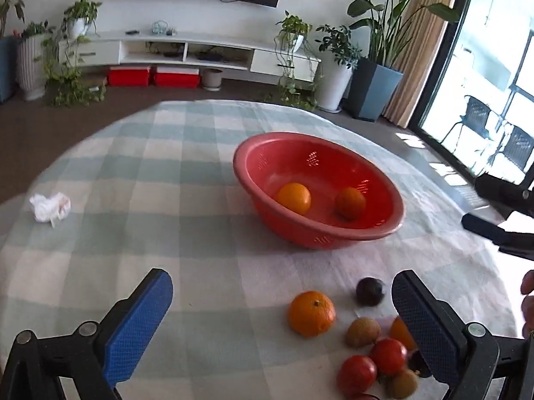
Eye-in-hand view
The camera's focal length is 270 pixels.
Q: Is the width of the red perforated bowl located at (385, 202) over 390 mm? Reply YES or NO.
A: NO
Q: In this wrist photo, which way must the dark plum be shifted sideways to sit at the horizontal centre?
A: left
Q: Picture-wise, does getting the red perforated bowl located at (385, 202) to the dark plum require moving it down or up?
A: down
